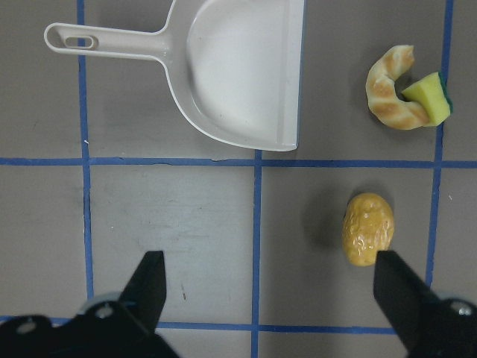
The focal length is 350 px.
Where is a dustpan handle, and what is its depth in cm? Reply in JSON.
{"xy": [150, 41], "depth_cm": 40.1}
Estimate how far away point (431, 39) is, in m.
0.45
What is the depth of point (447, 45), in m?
0.45
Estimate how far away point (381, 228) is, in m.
0.42
